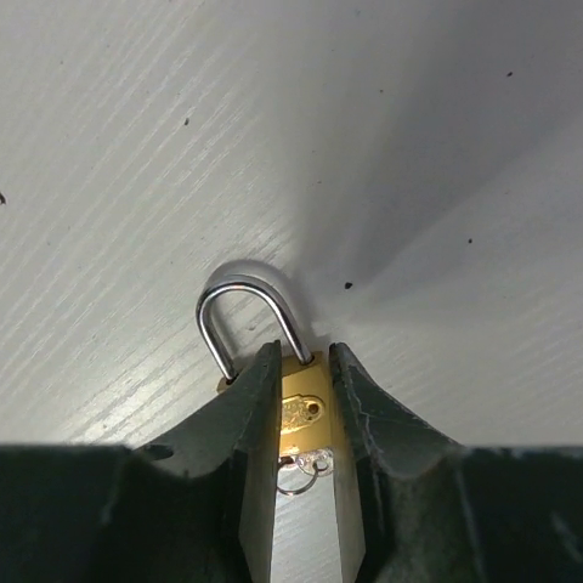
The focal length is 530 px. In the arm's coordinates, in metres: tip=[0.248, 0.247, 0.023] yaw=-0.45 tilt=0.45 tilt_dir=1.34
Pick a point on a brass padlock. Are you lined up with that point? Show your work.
Brass padlock: pixel (306, 407)
Going straight down, the gripper lands at: (310, 322)
Offset right in the picture ≈ 0.000 m
Offset up in the picture ≈ -0.025 m
Picture right, in the arm's axes = (cos(yaw), sin(yaw)) = (cos(-0.45), sin(-0.45)) = (0.900, -0.435)
Picture up, in the arm's axes = (-sin(yaw), cos(yaw)) = (0.435, 0.900)
Move = offset right × picture right + offset up × picture up = 0.000 × (0.900, -0.435) + (-0.025) × (0.435, 0.900) = (-0.011, -0.023) m
Target = tip + move = (0.248, 0.247) + (-0.011, -0.023) = (0.237, 0.224) m
Distance to move = √((-0.011)² + (-0.023)²) = 0.025 m
Lined up (within 0.02 m)? 0.025 ≥ 0.02, so no
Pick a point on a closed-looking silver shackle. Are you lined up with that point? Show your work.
Closed-looking silver shackle: pixel (235, 282)
Going straight down, the gripper lands at: (310, 322)
Offset right in the picture ≈ -0.023 m
Offset up in the picture ≈ 0.013 m
Picture right, in the arm's axes = (cos(yaw), sin(yaw)) = (cos(-0.45), sin(-0.45)) = (0.900, -0.435)
Picture up, in the arm's axes = (-sin(yaw), cos(yaw)) = (0.435, 0.900)
Move = offset right × picture right + offset up × picture up = -0.023 × (0.900, -0.435) + 0.013 × (0.435, 0.900) = (-0.015, 0.022) m
Target = tip + move = (0.248, 0.247) + (-0.015, 0.022) = (0.233, 0.269) m
Distance to move = √((-0.015)² + 0.022²) = 0.027 m
Lined up (within 0.02 m)? 0.027 ≥ 0.02, so no
